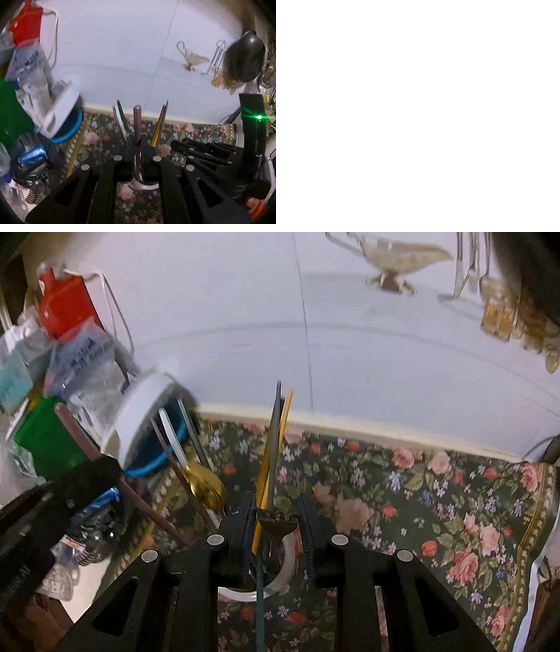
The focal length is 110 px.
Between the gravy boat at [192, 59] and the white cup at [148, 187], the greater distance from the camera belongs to the gravy boat.
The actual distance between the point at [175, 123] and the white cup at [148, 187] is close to 31.3 cm.
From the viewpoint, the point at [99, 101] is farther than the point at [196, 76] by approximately 6.2 cm.
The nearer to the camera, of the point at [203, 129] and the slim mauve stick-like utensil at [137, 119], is the slim mauve stick-like utensil at [137, 119].
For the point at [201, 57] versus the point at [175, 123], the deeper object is the point at [175, 123].
